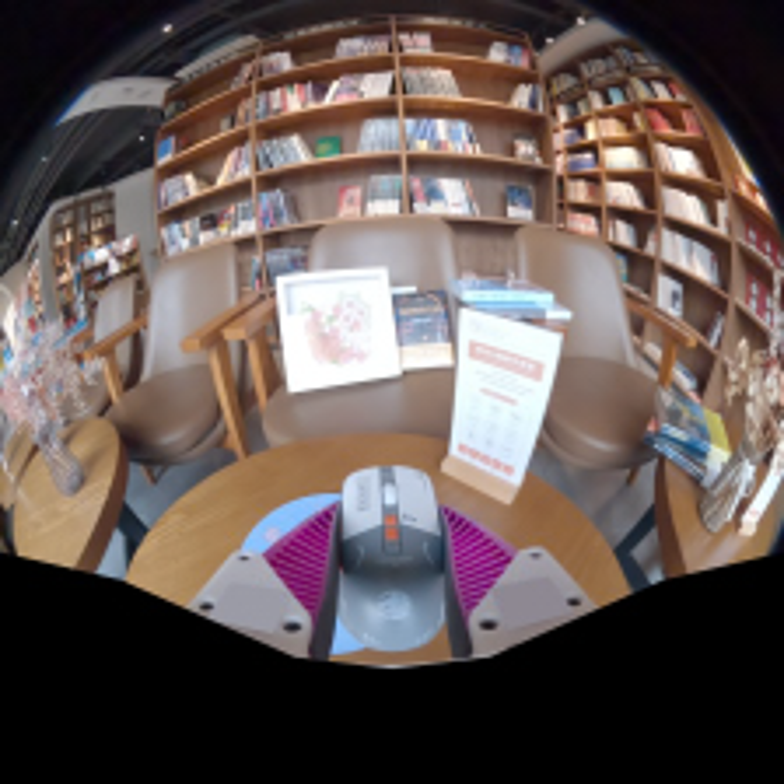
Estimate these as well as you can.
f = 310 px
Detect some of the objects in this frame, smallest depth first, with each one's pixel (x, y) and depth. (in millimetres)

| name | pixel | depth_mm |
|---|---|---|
| white sign with wooden base | [505, 365] | 285 |
| round wooden side table | [201, 530] | 303 |
| blue round mouse pad | [285, 519] | 330 |
| book | [484, 288] | 607 |
| brown leather chair | [600, 411] | 629 |
| brown leather chair | [183, 407] | 707 |
| white framed picture | [337, 330] | 752 |
| book | [421, 320] | 814 |
| brown leather chair | [418, 253] | 838 |
| book | [327, 145] | 1366 |
| book | [519, 197] | 1458 |
| book | [351, 197] | 1626 |

